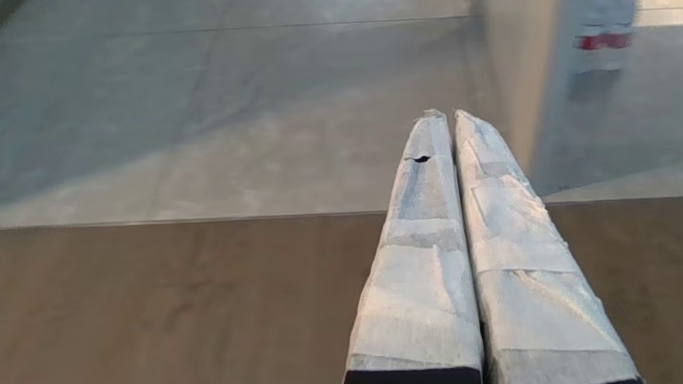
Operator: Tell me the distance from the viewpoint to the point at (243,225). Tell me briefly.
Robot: About 38.1 in from the camera.
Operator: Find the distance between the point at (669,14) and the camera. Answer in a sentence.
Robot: The point at (669,14) sits about 48.8 in away.
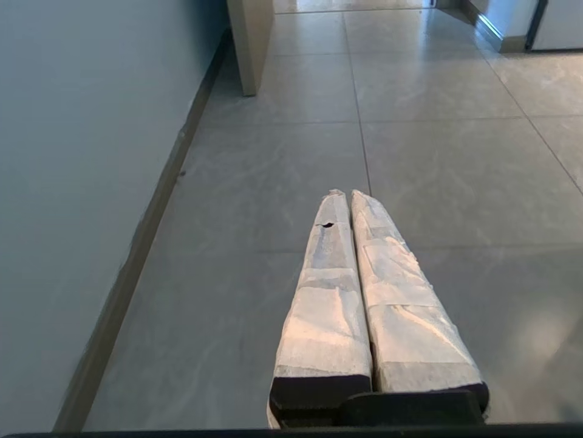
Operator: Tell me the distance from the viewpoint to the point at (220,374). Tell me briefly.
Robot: About 30.6 in from the camera.
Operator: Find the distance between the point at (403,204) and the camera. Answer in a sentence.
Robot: The point at (403,204) sits about 42.5 in away.
